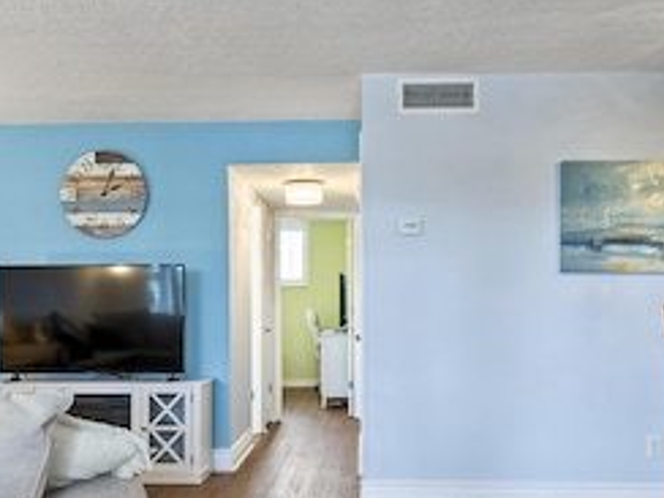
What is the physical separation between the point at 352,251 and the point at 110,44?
5.18 meters

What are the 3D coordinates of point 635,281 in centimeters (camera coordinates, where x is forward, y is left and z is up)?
(429, -159, -18)

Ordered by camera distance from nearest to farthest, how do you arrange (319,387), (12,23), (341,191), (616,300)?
(12,23) < (616,300) < (341,191) < (319,387)

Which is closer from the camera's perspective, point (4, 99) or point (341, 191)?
point (4, 99)

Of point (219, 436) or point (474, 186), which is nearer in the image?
point (474, 186)

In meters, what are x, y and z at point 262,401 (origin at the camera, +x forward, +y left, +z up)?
(6.90, 0.59, -1.31)

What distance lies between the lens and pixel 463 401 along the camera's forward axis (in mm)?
4284

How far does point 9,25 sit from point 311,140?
7.08 ft

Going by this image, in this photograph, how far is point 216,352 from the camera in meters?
5.35

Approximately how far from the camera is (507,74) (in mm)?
4375

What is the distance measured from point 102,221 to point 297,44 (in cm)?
218

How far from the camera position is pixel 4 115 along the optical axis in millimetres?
5194

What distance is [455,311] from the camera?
4328 mm

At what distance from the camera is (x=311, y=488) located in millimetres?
4787

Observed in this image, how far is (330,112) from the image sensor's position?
5.14m

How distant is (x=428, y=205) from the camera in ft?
14.3

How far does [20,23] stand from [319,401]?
629 centimetres

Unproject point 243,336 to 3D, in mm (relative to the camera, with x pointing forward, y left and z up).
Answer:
(5882, 634, -639)

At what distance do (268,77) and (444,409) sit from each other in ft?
6.47

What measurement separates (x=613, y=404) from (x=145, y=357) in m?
2.81

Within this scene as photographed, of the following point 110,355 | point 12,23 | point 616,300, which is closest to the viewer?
point 12,23

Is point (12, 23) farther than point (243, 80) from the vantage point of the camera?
No

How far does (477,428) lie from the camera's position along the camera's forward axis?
426 centimetres
